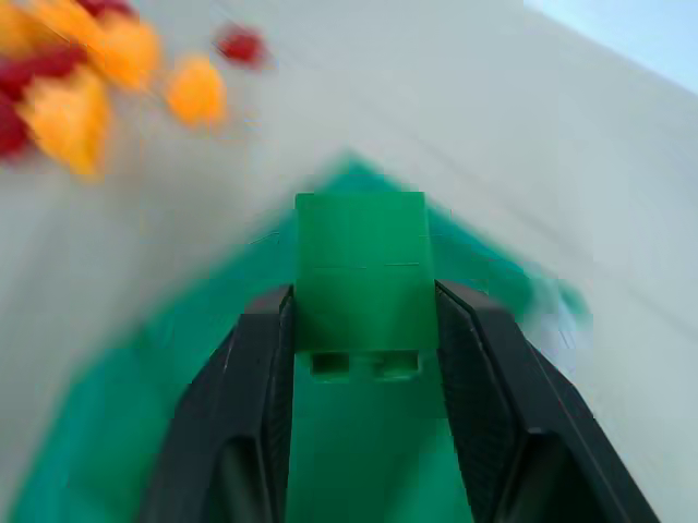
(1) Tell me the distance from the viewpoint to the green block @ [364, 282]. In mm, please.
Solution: Approximately 91 millimeters.
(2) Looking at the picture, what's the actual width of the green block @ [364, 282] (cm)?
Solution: Somewhere near 2.9 centimeters.
